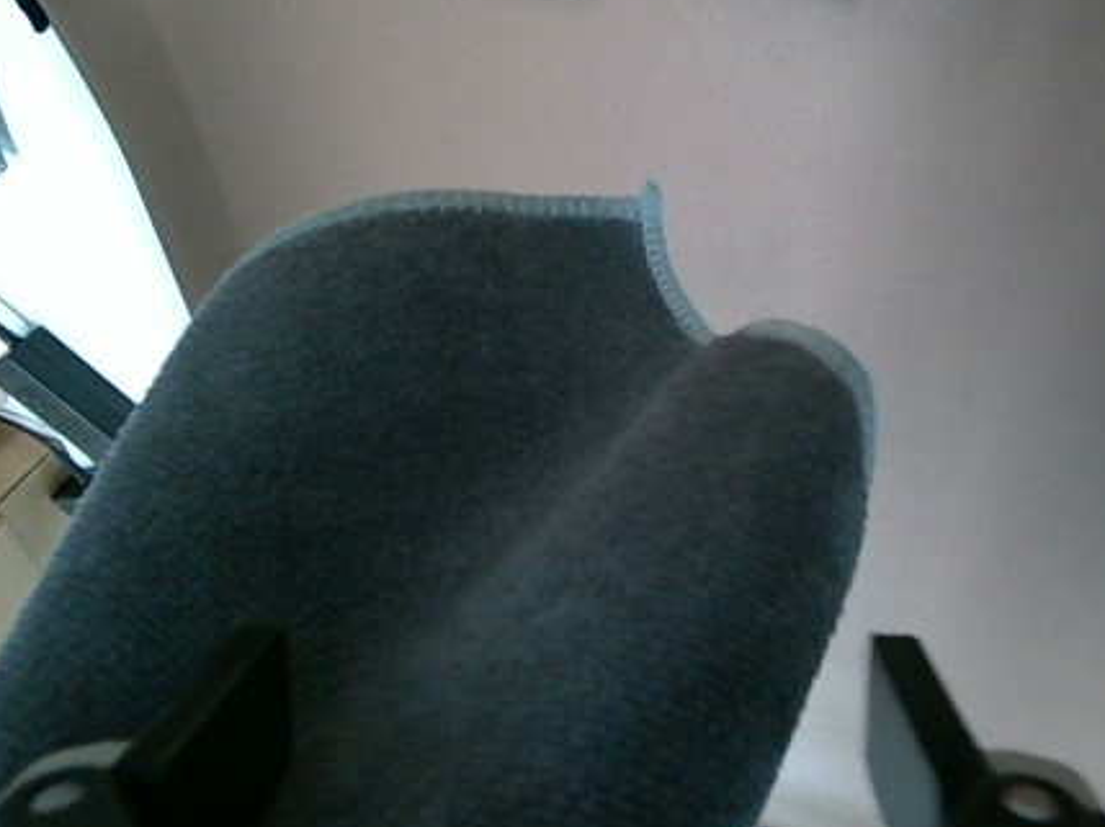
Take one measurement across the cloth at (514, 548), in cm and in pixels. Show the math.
Physical size ≈ 12.6 cm
Edge pixels: (63, 548), (856, 548)
Size in pixels = 856 - 63 = 793 px
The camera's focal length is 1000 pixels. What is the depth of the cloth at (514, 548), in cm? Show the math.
Depth = focal length × physical size / size in pixels = 1000 × 12.6 / 793 = 15.9 cm
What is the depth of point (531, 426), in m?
0.176
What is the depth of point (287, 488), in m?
0.164
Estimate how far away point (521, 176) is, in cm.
39.7
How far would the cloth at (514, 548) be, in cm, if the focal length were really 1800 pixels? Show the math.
Depth = focal length × physical size / size in pixels = 1800 × 12.6 / 793 = 28.6 cm
